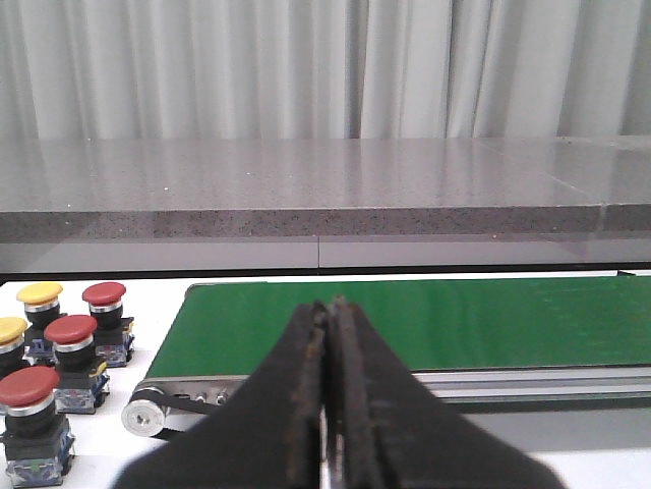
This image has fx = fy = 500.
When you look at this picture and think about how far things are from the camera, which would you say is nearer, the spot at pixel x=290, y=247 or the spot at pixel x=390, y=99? The spot at pixel x=290, y=247, by the look of it.
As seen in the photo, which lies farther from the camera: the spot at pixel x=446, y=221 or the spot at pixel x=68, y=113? It would be the spot at pixel x=68, y=113.
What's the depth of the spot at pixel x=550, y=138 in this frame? Depth: 1.27 meters.
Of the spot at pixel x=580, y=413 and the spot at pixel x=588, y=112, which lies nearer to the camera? The spot at pixel x=580, y=413, by the look of it.
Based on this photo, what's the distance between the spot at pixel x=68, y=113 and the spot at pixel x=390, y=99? approx 0.79 meters
